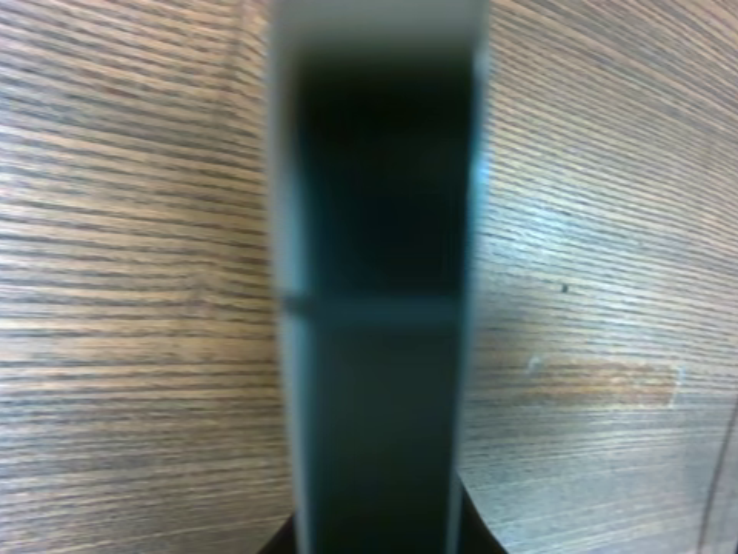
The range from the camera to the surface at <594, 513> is 18.6 cm.
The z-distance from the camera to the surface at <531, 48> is 13.3 cm.
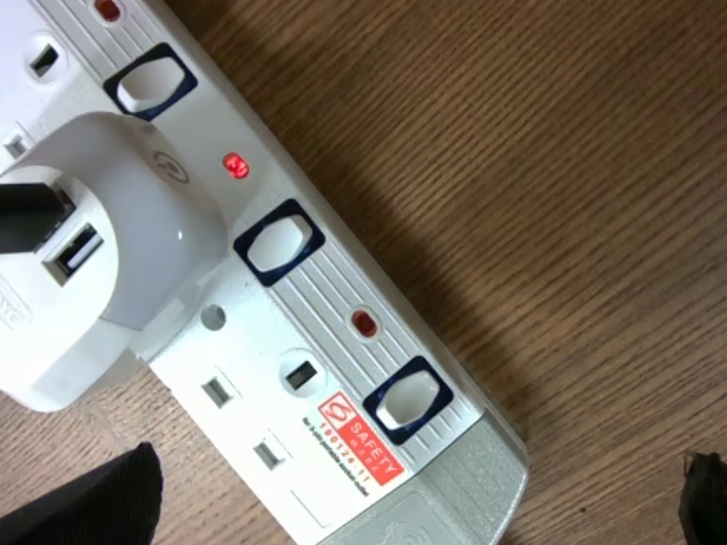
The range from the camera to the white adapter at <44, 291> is 12.2 cm.
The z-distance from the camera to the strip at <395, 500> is 14.4 cm.
